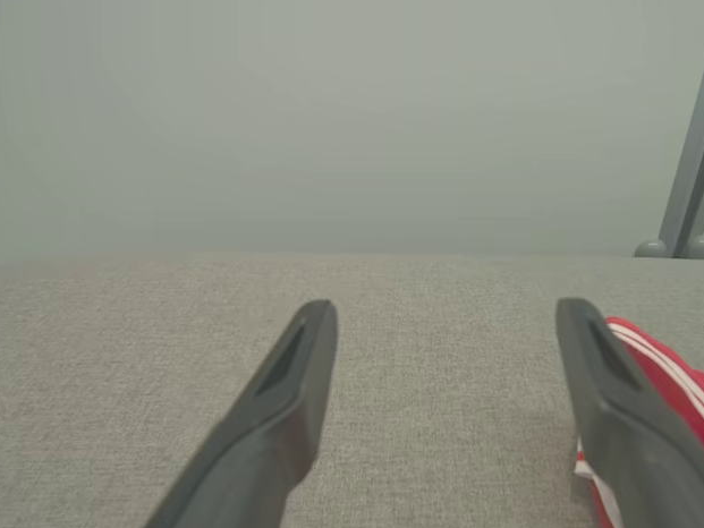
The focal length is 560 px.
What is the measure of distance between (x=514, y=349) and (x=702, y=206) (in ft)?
1.657

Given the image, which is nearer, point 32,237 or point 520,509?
point 520,509

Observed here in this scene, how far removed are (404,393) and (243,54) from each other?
448 mm

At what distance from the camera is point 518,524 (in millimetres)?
182

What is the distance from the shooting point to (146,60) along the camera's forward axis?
594mm

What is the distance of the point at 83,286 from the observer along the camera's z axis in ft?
1.191

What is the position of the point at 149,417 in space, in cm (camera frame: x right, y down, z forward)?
(-8.4, 6.5, 25.0)

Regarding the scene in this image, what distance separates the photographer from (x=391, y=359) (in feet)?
0.883

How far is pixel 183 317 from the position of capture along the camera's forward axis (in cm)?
32.0

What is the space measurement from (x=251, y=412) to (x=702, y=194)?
695 mm

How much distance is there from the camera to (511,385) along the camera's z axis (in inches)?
9.58

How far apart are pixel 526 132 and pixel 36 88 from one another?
0.507 meters

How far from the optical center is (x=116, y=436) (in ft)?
0.793

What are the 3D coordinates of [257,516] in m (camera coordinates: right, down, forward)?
(-0.011, 0.031, 0.070)

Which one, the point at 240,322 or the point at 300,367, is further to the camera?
the point at 240,322

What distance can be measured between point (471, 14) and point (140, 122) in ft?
1.183

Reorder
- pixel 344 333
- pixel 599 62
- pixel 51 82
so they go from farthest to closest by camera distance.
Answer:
pixel 51 82, pixel 599 62, pixel 344 333

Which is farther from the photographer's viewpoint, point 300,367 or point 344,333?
point 344,333

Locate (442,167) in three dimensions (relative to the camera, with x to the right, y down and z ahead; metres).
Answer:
(0.104, -0.111, 0.617)

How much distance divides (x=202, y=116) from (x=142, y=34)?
9.1 cm

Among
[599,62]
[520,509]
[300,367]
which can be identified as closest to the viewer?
[300,367]

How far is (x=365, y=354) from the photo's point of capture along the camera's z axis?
276 mm

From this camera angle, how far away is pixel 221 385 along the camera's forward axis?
26.3cm
